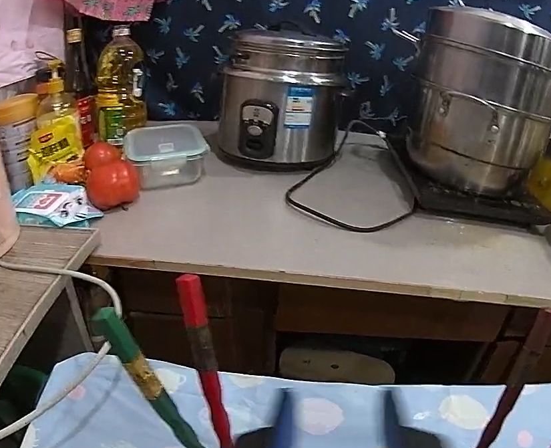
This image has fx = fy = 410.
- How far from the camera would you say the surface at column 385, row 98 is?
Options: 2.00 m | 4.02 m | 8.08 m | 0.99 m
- 0.99 m
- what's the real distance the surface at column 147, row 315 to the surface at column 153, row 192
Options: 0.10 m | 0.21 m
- 0.21 m
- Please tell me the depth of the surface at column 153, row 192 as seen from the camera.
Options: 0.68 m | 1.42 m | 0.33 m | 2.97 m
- 0.68 m
